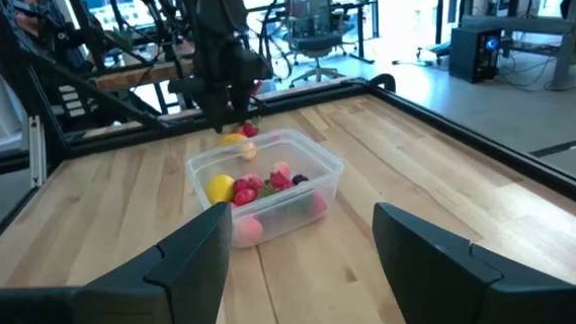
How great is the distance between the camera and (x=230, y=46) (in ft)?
1.49

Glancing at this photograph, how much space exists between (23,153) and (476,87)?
10.506ft

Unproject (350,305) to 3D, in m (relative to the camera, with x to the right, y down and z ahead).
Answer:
(0.056, 0.128, 0.294)

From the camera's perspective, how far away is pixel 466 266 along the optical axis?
0.07 m

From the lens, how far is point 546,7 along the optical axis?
305.4cm

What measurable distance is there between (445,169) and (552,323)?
0.46m

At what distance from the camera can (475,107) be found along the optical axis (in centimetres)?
251.7

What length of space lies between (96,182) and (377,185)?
1.612ft

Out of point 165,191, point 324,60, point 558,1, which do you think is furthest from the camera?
point 324,60

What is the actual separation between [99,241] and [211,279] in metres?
0.42

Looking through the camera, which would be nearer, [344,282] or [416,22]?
[344,282]

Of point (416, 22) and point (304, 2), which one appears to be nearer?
point (304, 2)

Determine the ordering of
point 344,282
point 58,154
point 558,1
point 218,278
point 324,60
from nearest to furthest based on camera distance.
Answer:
point 218,278, point 344,282, point 58,154, point 558,1, point 324,60

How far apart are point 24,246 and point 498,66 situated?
396.2 cm

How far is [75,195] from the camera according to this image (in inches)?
21.76

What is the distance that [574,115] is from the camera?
2172 millimetres

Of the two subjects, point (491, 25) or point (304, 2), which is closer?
point (491, 25)

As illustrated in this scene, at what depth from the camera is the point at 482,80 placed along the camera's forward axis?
3.09 m

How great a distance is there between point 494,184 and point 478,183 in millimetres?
18

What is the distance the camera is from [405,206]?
1.348 ft

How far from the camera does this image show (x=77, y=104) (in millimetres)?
1458

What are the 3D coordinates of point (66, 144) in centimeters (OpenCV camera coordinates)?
(-49.1, -3.9, 71.1)

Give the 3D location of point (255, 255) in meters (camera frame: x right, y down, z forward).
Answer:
(-0.036, 0.104, 0.365)
